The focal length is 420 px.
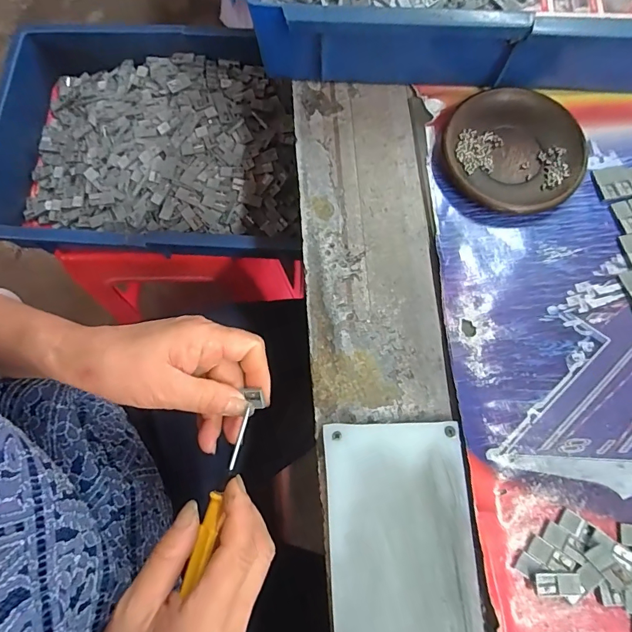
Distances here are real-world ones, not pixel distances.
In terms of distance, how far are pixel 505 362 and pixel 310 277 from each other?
0.523 ft

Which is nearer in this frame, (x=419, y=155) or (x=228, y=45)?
(x=419, y=155)

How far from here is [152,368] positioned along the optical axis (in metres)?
0.260

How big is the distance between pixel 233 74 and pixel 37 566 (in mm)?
557

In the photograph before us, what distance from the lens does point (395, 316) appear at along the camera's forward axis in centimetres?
32.4

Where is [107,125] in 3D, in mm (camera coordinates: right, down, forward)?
(-262, -240, 531)

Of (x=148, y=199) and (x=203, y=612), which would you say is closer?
(x=203, y=612)

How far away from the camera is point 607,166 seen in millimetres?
356

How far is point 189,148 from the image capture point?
0.503 metres

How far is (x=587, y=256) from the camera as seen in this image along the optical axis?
335mm

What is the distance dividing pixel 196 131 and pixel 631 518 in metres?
0.546

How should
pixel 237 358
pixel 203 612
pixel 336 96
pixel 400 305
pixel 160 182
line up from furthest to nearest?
pixel 160 182, pixel 336 96, pixel 400 305, pixel 237 358, pixel 203 612

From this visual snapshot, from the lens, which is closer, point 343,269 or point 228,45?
point 343,269

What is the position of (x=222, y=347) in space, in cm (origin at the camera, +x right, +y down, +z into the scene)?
(-6.1, 2.1, 27.7)

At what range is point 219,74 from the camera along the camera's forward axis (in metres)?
0.549

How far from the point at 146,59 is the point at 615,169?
0.554m

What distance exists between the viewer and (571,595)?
26.8 cm

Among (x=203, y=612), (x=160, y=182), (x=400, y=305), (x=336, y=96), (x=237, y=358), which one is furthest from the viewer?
(x=160, y=182)

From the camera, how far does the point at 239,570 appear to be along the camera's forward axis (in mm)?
227

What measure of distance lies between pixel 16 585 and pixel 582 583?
324 millimetres

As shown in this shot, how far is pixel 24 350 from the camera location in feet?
0.869

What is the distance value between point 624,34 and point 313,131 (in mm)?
238

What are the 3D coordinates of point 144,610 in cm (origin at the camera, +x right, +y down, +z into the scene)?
(-9.2, 15.8, 22.7)
